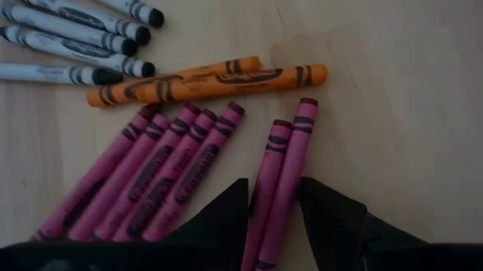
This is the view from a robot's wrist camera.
### To decrease the gap between the outermost magenta crayon at [171, 211] and the orange crayon at [291, 78] by moving only the outermost magenta crayon at [171, 211], do I sweep it left or right in the image? Answer in JSON.
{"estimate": "right"}

### Is it wrong to say the outermost magenta crayon at [171, 211] isn't to the right of the orange crayon at [291, 78]? Answer in JSON.
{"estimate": "no"}

